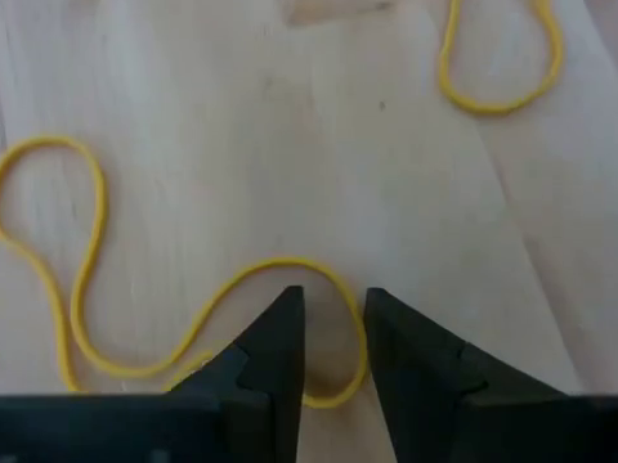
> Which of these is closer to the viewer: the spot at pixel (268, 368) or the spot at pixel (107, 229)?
spot at pixel (268, 368)
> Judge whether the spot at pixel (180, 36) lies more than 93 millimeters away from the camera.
Yes.
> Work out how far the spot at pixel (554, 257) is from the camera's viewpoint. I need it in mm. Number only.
116
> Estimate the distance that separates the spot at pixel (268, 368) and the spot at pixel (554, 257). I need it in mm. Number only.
91
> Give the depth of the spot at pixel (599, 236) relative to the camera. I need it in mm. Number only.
117
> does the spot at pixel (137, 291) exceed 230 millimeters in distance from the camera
No.
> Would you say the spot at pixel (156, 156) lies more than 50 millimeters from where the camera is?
Yes.
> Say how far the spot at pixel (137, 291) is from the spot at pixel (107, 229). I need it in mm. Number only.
20
